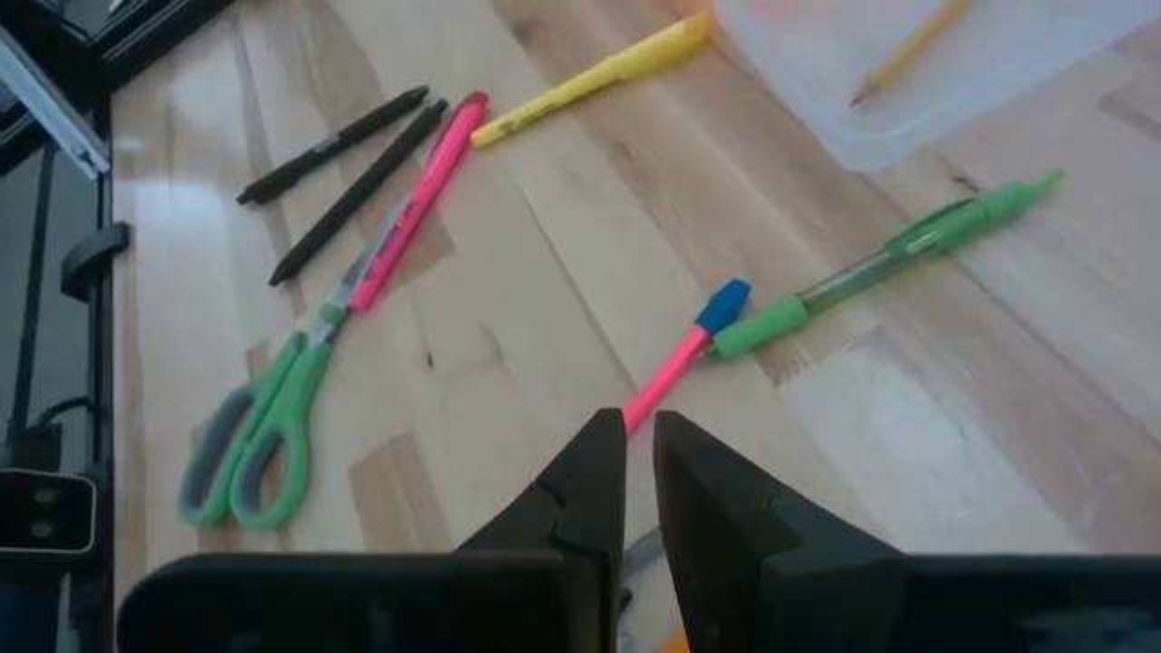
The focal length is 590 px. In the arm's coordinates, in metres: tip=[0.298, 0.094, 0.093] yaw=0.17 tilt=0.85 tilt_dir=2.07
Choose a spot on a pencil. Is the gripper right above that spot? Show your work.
Pencil: pixel (893, 64)
Spot straight below the gripper: (727, 512)
Error right in the picture ≈ 0.088 m
Error up in the picture ≈ 0.179 m
Picture right, in the arm's axes = (cos(yaw), sin(yaw)) = (cos(0.17), sin(0.17)) = (0.986, 0.169)
Picture up, in the arm's axes = (-sin(yaw), cos(yaw)) = (-0.169, 0.986)
Move = error right × picture right + error up × picture up = 0.088 × (0.986, 0.169) + 0.179 × (-0.169, 0.986) = (0.057, 0.191) m
New position = tip + move = (0.298, 0.094) + (0.057, 0.191) = (0.355, 0.285) m
Length of the move = √(0.057² + 0.191²) = 0.199 m
Lined up (within 0.02 m)? 0.199 ≥ 0.02, so no
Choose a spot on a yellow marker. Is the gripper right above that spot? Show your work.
Yellow marker: pixel (675, 42)
Spot straight below the gripper: (727, 512)
Error right in the picture ≈ -0.002 m
Error up in the picture ≈ 0.226 m
Picture right, in the arm's axes = (cos(yaw), sin(yaw)) = (cos(0.17), sin(0.17)) = (0.986, 0.169)
Picture up, in the arm's axes = (-sin(yaw), cos(yaw)) = (-0.169, 0.986)
Move = error right × picture right + error up × picture up = -0.002 × (0.986, 0.169) + 0.226 × (-0.169, 0.986) = (-0.040, 0.222) m
New position = tip + move = (0.298, 0.094) + (-0.040, 0.222) = (0.258, 0.316) m
Length of the move = √((-0.040)² + 0.222²) = 0.226 m
Lined up (within 0.02 m)? 0.226 ≥ 0.02, so no
